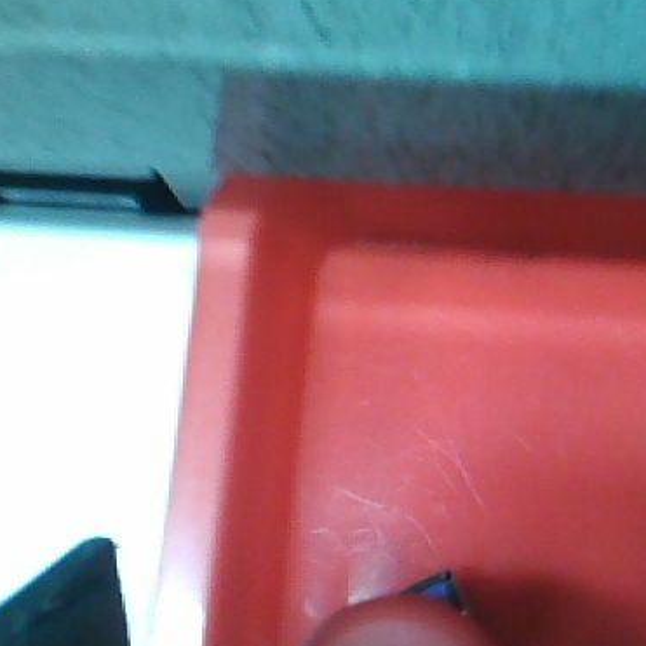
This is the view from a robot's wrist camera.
Q1. Estimate how much forward motion is left before the fingertips come level with the red plastic tray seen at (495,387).
A1. About 10.4 centimetres

Q2. From the jaws, how far left or right is the red plastic tray?
A2. Right by 2.2 centimetres

